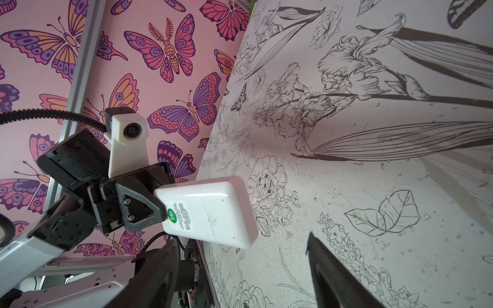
The remote control near (207, 210) is how far from the camera? Tell me briefly.
Answer:
Maybe 146 mm.
Which way, and how far, should the hand shift sideways to be centered on the remote control near (207, 210)? Tell me briefly.
Answer:
Around 27 mm left.
